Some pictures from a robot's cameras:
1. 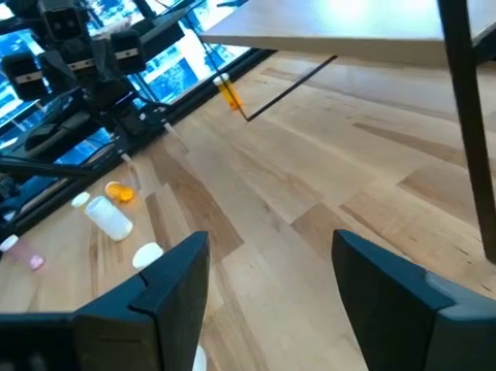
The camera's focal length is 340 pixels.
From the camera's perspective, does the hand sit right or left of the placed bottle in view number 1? right
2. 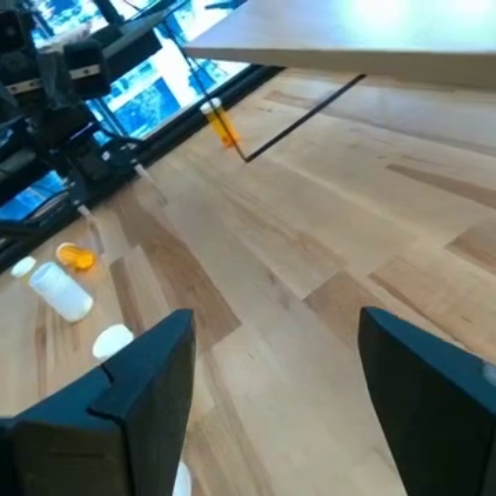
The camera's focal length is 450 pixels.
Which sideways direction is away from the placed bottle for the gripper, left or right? right
